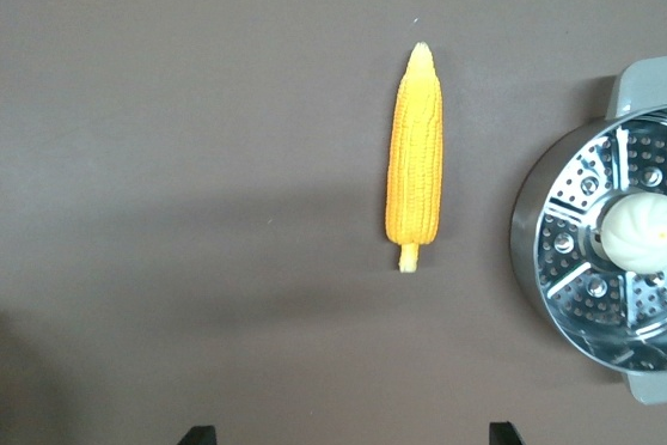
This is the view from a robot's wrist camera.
the corn grip opening - 0.046 m.
farthest of the corn and the pot - The pot.
the corn long side - 0.207 m.
